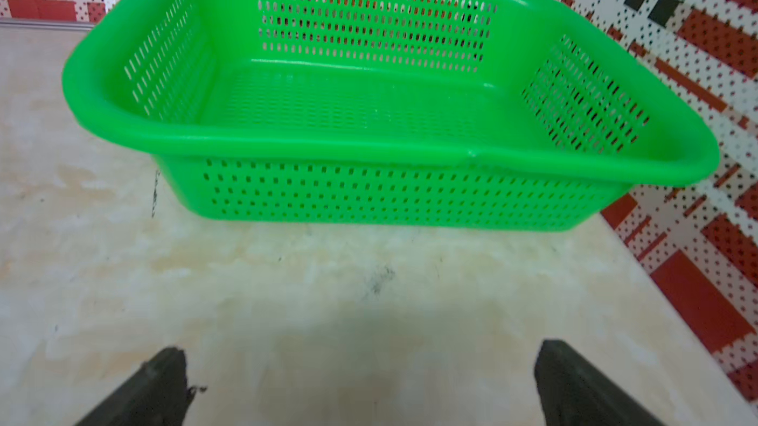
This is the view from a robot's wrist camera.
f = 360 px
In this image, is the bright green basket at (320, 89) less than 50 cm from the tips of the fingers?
yep
